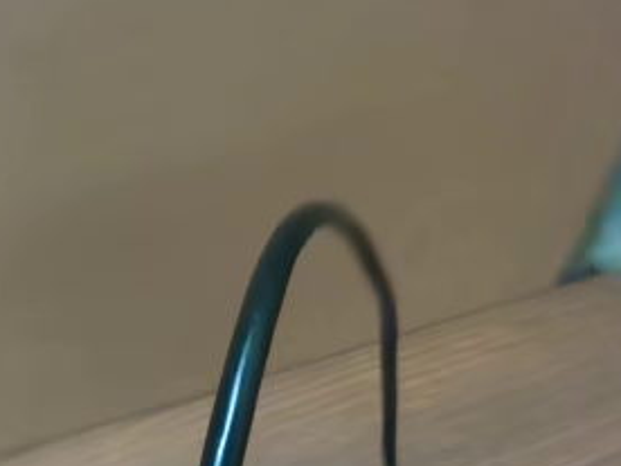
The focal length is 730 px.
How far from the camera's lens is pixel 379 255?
613 mm

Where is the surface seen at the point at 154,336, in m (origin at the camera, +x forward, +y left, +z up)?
(0.570, 0.125, -0.083)

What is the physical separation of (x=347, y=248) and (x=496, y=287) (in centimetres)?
19.9

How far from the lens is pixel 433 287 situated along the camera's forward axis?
0.68 metres

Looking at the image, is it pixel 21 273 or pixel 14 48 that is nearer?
pixel 14 48

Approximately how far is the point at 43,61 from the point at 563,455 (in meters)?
0.50

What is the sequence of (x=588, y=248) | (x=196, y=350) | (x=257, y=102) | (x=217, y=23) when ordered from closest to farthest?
1. (x=217, y=23)
2. (x=257, y=102)
3. (x=196, y=350)
4. (x=588, y=248)

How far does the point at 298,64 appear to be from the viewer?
451 mm

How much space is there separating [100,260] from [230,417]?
0.42 meters

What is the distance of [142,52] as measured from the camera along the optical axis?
40.3 centimetres

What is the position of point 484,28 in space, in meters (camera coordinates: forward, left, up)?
(0.494, -0.110, 0.131)

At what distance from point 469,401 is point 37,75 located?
1.492 feet

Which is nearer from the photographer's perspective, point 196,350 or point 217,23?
point 217,23

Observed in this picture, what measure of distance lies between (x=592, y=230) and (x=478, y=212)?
156 mm

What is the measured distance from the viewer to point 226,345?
2.016 ft

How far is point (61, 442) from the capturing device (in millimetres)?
610

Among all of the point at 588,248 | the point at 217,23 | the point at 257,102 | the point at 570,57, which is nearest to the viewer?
the point at 217,23

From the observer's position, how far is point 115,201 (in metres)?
0.47

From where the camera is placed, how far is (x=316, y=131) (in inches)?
19.49

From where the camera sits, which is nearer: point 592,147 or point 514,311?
point 592,147

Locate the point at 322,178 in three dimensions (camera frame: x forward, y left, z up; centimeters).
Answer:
(52.8, -0.7, 3.8)

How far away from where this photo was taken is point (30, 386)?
54.9cm
